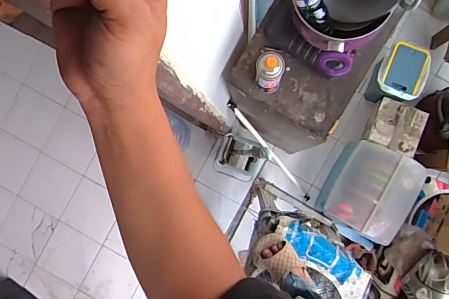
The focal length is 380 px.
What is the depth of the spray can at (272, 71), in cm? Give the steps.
Endpoints: (270, 50), (270, 92)
Physical size ≈ 10.7 cm
Size in pixels = 92 - 50 = 42 px
Depth = focal length × physical size / size in pixels = 380 × 10.7 / 42 = 96.8 cm
